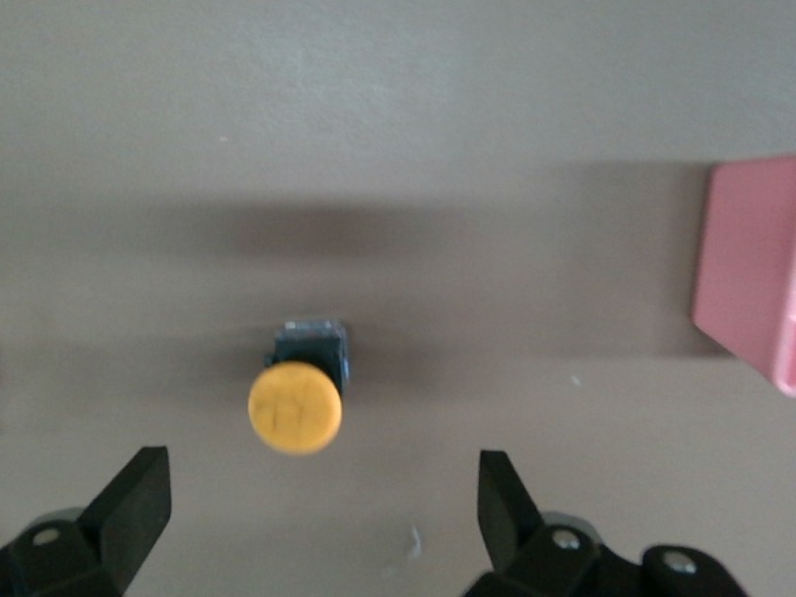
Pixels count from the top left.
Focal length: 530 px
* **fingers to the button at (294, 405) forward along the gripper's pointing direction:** 51 millimeters
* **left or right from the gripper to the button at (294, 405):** left
